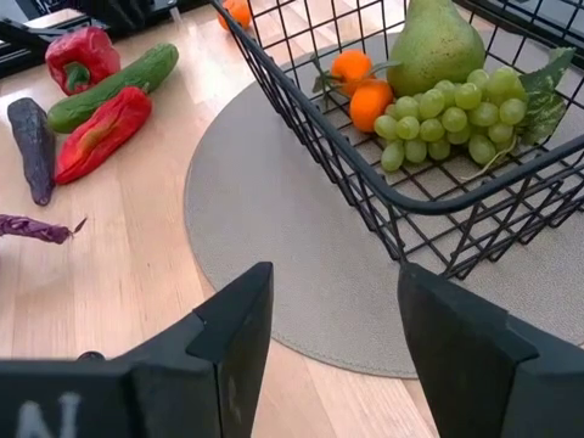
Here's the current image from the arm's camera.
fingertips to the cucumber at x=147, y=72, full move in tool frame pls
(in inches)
Left 7.3 inches / up 2.3 inches / forward 14.4 inches
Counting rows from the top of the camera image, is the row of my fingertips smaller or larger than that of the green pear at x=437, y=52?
Larger
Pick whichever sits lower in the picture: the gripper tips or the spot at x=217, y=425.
The spot at x=217, y=425
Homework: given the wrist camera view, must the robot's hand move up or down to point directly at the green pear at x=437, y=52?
Up
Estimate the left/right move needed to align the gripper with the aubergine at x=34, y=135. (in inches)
Left 11.1 inches
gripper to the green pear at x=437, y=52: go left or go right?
Right
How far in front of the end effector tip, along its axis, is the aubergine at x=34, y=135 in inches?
Approximately 11.7 inches
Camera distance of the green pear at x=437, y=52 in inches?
Approximately 10.8 inches
